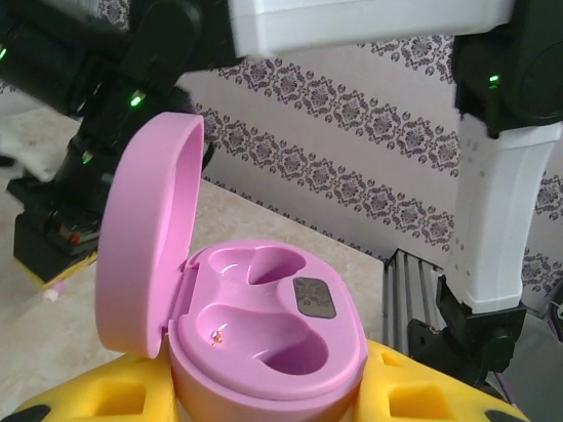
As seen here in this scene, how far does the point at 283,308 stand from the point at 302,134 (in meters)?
0.683

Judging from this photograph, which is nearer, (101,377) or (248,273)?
(101,377)

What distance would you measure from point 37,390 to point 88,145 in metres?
0.205

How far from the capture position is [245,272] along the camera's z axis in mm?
103

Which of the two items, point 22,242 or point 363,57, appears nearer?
point 22,242

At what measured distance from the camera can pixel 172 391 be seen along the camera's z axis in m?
0.067

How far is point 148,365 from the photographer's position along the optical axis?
0.073 meters

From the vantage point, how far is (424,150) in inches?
27.70

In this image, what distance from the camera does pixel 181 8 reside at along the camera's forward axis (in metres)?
0.228

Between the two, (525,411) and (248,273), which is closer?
(248,273)

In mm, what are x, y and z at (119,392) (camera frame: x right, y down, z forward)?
(-28, 32, 68)

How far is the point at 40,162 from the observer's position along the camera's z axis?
0.307 m

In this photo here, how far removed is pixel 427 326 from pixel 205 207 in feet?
1.253

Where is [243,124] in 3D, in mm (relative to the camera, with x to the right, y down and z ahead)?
(-72, -164, 764)

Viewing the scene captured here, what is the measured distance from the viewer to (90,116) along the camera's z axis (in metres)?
0.278

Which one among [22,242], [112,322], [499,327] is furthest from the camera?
[499,327]

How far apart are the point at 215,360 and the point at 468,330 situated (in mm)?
413

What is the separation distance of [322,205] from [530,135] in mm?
492

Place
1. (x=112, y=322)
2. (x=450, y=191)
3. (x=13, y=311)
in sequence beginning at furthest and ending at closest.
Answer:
(x=450, y=191), (x=13, y=311), (x=112, y=322)

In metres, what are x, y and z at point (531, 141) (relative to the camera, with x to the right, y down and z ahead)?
(0.189, -0.052, 0.312)

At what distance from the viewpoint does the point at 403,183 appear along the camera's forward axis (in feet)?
2.406

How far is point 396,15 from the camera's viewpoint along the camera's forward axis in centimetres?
26.3

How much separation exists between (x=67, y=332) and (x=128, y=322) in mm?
367
